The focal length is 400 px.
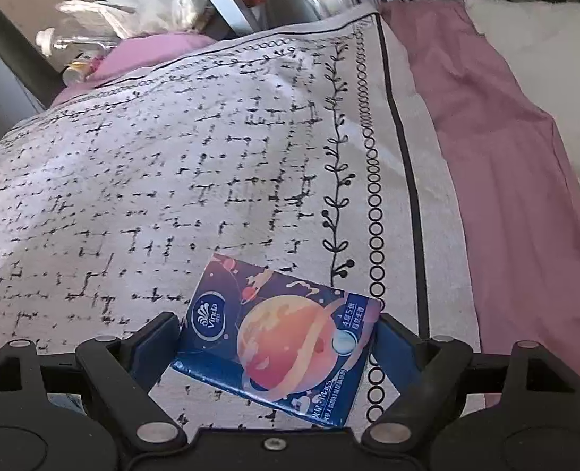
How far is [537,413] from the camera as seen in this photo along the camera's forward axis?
55 mm

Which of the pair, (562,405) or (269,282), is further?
(269,282)

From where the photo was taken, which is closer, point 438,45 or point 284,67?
point 438,45

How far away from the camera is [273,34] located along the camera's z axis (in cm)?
50.6

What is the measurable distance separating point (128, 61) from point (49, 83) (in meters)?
0.274

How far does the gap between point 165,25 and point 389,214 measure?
674mm

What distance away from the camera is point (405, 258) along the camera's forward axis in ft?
0.823

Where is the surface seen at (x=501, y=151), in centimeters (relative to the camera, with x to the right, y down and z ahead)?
(15.5, -6.0, 25.5)

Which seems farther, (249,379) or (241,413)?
(241,413)

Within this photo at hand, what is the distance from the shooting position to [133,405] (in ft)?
0.204

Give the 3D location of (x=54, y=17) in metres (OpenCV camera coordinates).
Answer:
(-0.594, -0.552, 0.764)

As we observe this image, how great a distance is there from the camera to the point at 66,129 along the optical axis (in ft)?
1.745

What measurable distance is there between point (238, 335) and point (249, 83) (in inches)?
14.54

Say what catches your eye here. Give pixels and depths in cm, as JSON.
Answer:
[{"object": "woven bedspread", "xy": [158, 171], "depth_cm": 36.6}]

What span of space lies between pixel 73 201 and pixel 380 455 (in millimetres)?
448

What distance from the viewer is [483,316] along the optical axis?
0.676 ft

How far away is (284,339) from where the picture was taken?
0.125 metres

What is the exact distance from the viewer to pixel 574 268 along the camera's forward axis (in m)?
0.180
